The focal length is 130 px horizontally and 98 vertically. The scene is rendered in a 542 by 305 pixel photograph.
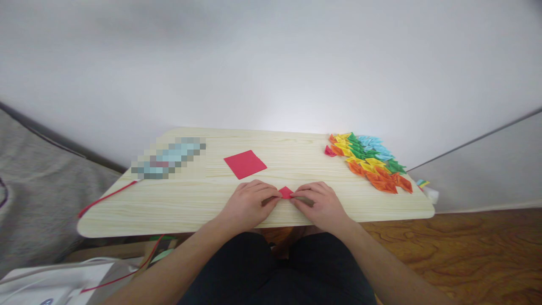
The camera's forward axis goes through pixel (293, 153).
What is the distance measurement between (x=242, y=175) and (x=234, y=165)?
0.046m

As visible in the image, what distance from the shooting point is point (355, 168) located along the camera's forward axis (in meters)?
0.423

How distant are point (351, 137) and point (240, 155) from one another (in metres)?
0.425

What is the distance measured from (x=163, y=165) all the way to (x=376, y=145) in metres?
0.697

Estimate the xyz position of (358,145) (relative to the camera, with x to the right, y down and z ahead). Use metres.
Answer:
(0.243, -0.039, 0.501)

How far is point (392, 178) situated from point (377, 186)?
0.219ft

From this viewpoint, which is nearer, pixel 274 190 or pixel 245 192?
pixel 245 192

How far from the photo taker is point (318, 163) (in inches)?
16.83

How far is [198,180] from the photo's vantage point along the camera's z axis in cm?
32.9

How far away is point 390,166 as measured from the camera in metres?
0.451

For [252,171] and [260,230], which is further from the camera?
[260,230]

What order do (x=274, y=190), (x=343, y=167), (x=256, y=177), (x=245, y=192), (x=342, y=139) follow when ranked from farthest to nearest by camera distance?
(x=342, y=139) → (x=343, y=167) → (x=256, y=177) → (x=274, y=190) → (x=245, y=192)

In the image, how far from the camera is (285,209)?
309 millimetres

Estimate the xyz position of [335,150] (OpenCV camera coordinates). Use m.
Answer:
(0.146, -0.013, 0.470)

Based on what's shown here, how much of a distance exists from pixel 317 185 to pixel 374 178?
0.214m

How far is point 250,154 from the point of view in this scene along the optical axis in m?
0.412

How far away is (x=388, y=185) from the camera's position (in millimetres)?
390

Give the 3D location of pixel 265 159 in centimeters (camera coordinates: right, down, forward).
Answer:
(-8.4, 2.2, 40.8)

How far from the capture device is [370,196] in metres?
0.365

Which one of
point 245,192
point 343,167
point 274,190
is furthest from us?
point 343,167

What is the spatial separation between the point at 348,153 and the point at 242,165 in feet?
1.131

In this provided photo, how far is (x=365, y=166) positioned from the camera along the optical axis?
17.22 inches

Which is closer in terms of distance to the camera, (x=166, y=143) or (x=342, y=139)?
(x=166, y=143)
